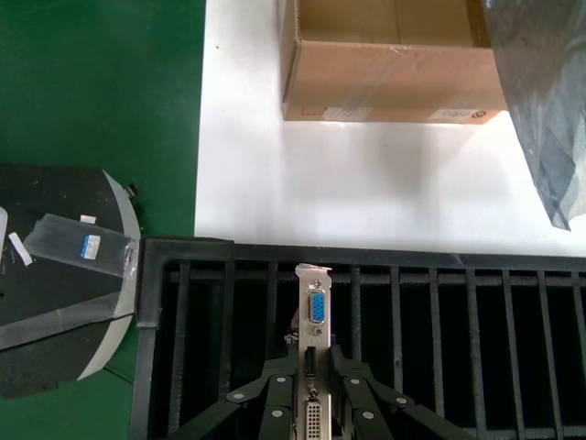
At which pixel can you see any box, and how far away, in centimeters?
(384,83), 41.0 centimeters

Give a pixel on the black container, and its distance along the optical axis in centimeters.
(230,252), 31.4 centimeters

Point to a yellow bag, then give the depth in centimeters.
I can't see the yellow bag here.

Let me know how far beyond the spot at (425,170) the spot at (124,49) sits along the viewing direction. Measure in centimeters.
I'd say 71.6 centimeters.

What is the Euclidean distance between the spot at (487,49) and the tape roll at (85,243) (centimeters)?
I can't answer that: there isn't a tape roll in the photo.

